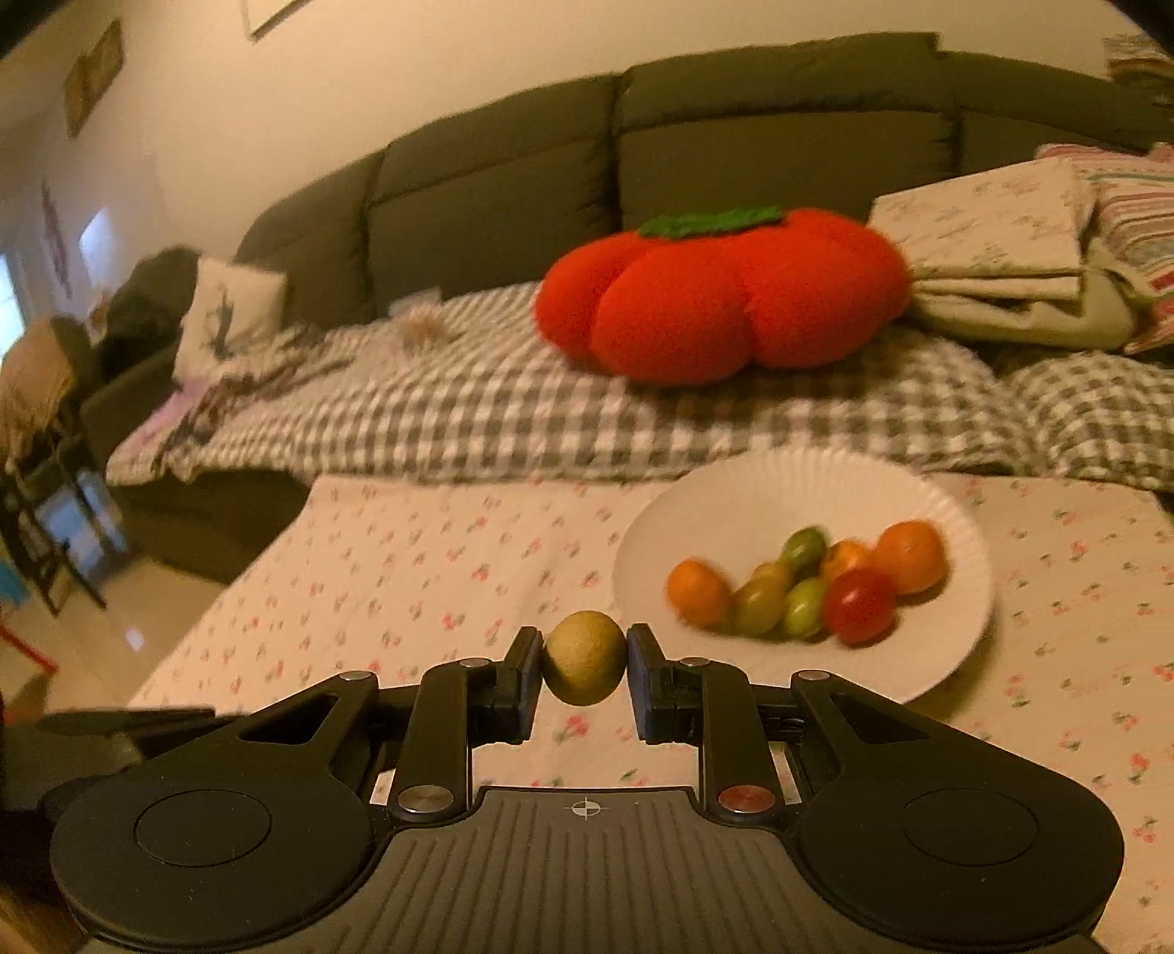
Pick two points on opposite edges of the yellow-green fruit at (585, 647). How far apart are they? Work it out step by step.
Actual span ≈ 2.4 cm
Endpoints: (585, 610), (585, 706)
Apparent span = 706 - 610 = 96 px
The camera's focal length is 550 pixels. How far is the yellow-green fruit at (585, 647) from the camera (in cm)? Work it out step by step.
Depth = focal length × actual span / apparent span = 550 × 2.4 / 96 = 13.8 cm
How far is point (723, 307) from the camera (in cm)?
36.6
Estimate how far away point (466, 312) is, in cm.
83.4
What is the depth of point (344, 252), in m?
1.041
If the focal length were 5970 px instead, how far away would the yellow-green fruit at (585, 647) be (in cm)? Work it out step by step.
Depth = focal length × actual span / apparent span = 5970 × 2.4 / 96 = 149.2 cm
